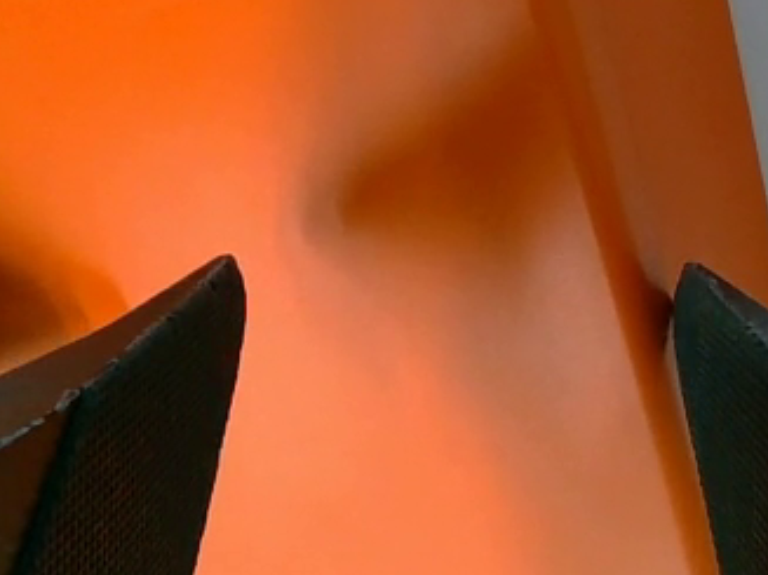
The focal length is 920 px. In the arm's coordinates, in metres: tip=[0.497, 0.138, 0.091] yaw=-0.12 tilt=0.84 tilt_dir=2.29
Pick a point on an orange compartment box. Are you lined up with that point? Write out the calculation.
Orange compartment box: at (353, 10)
Where the gripper would land if lowered vertically: (455, 286)
Offset right in the image ~ -0.015 m
Offset up in the image ~ 0.043 m
Image right, in the arm's axes = (cos(yaw), sin(yaw)) = (cos(-0.12), sin(-0.12)) = (0.993, -0.120)
Image up, in the arm's axes = (-sin(yaw), cos(yaw)) = (0.120, 0.993)
Move = offset right * image right + offset up * image up = -0.015 * (0.993, -0.120) + 0.043 * (0.120, 0.993) = (-0.010, 0.044) m
Goal = tip + move = (0.497, 0.138) + (-0.010, 0.044) = (0.487, 0.182) m
Length of the move = sqrt((-0.010)**2 + 0.044**2) = 0.045 m
Lined up (within 0.02 m)? 0.045 >= 0.02, so no
